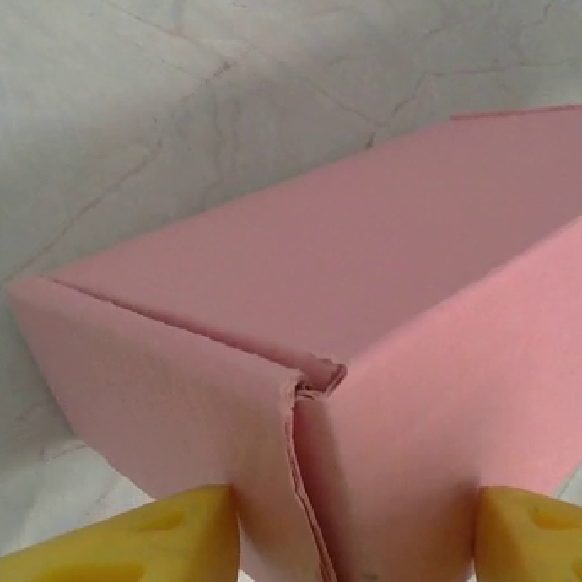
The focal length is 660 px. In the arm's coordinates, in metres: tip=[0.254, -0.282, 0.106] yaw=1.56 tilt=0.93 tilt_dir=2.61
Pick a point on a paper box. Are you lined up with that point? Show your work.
Paper box: at (495, 291)
Where the gripper would land, going straight down: (355, 524)
Offset right in the image: about 0.009 m
Offset up in the image: about 0.030 m
Image right, in the arm's axes = (cos(yaw), sin(yaw)) = (cos(1.56), sin(1.56)) = (0.011, 1.000)
Image up, in the arm's axes = (-sin(yaw), cos(yaw)) = (-1.000, 0.011)
Move = offset right * image right + offset up * image up = 0.009 * (0.011, 1.000) + 0.030 * (-1.000, 0.011) = (-0.030, 0.009) m
Target = tip + move = (0.254, -0.282) + (-0.030, 0.009) = (0.224, -0.273) m
Distance to move = sqrt((-0.030)^2 + 0.009^2) = 0.031 m
Lined up (within 0.02 m)? 0.031 >= 0.02, so no
